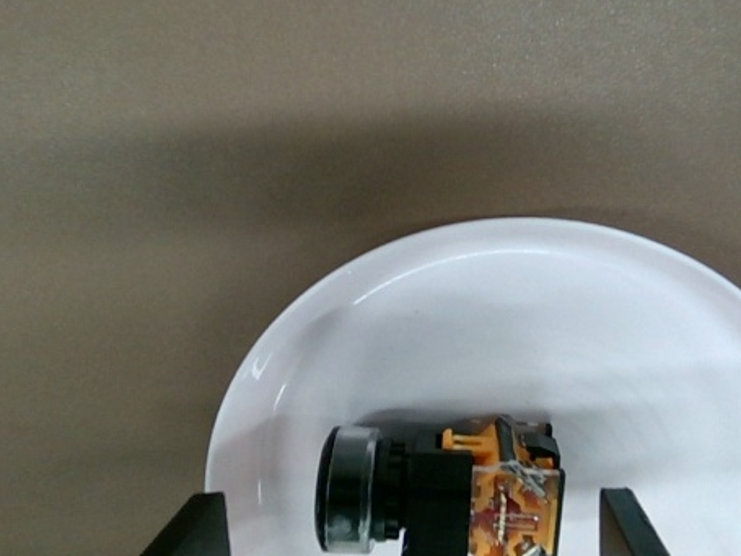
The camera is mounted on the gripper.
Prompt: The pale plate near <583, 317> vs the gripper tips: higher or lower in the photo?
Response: higher

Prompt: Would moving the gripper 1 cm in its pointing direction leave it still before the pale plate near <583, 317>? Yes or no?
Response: yes

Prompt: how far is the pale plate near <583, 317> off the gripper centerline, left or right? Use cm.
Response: right 4.8

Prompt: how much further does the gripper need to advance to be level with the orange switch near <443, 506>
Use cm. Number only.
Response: 0.5

